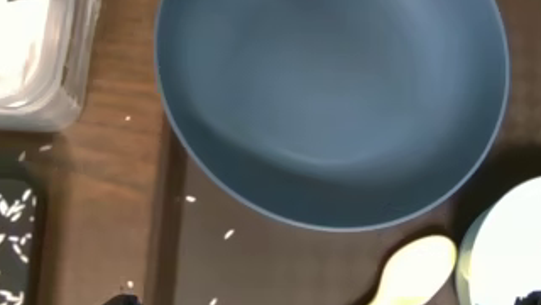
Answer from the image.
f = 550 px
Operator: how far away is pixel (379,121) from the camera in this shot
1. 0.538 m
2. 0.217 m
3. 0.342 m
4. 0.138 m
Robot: 3
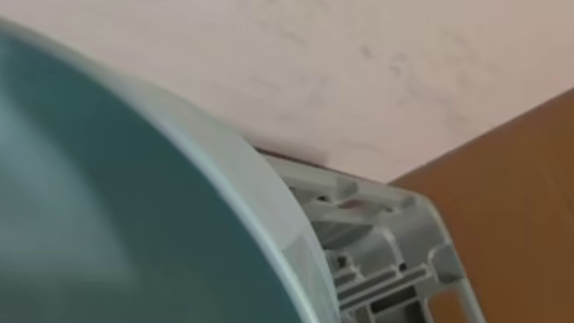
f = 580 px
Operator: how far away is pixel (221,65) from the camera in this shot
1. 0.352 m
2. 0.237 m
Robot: 1
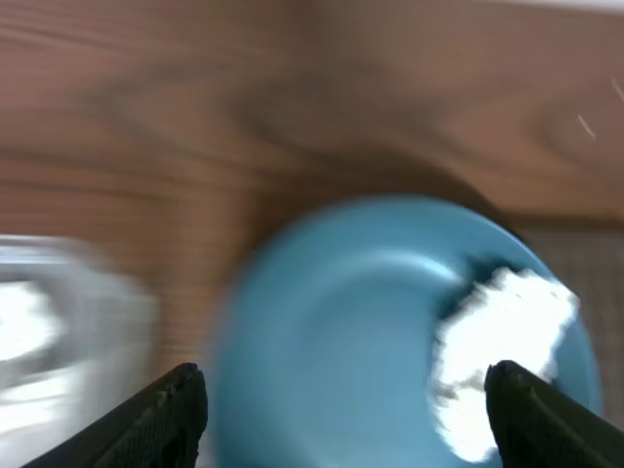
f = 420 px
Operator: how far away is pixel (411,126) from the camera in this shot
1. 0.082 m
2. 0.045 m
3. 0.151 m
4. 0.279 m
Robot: 4
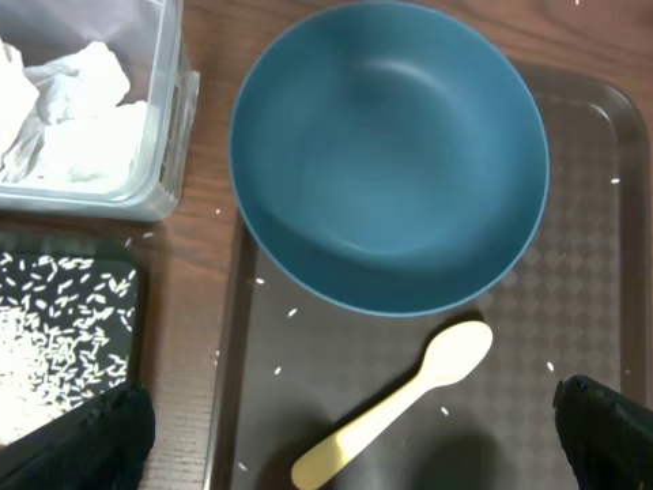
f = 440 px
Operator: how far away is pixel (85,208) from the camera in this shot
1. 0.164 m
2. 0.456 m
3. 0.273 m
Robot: 3
